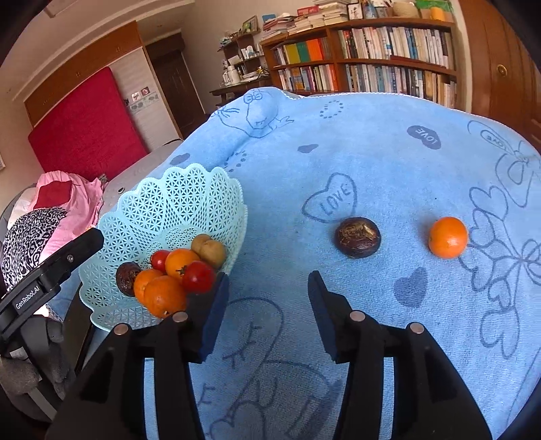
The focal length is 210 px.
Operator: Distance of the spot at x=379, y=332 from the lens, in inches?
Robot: 2.5 inches
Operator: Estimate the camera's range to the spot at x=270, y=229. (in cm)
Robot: 21.9 centimetres
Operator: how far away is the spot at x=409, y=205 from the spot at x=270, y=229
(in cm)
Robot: 15.5 centimetres
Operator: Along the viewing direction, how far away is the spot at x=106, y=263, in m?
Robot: 0.201 metres
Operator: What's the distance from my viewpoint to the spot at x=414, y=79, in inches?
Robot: 28.2 inches
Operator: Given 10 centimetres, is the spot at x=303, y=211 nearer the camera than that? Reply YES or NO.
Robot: NO
